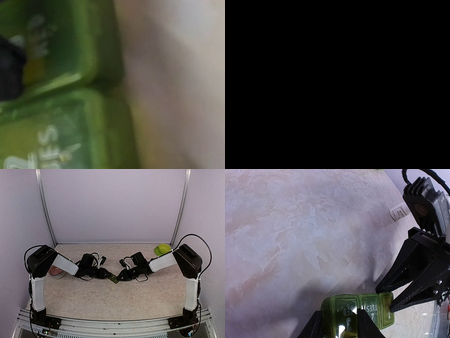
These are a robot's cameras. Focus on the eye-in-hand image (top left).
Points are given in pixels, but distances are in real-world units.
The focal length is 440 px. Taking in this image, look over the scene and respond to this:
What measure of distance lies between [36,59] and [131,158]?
0.105 ft

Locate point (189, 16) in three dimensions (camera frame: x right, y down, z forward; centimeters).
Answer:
(1.9, -1.7, 10.7)

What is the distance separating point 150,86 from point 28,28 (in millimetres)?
34

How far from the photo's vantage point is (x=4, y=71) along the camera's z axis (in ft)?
0.317

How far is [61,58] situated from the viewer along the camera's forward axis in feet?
0.324

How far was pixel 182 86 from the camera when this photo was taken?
0.107 meters

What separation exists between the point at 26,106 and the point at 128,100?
0.090 feet

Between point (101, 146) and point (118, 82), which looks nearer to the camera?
point (101, 146)

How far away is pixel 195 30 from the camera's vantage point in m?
0.105

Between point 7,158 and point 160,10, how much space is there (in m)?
0.054

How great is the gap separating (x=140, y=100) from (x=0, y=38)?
4.0 cm

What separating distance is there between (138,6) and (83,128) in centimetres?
4.0

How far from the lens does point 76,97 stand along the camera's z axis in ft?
0.315

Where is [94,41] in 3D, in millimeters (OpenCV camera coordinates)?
(-4, -10, 98)

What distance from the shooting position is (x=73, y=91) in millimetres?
97

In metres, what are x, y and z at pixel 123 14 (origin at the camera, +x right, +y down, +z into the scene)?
(0.003, -0.019, 0.120)

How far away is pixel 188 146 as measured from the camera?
0.342 ft

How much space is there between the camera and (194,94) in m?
0.105

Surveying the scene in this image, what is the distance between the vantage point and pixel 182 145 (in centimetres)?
10.6
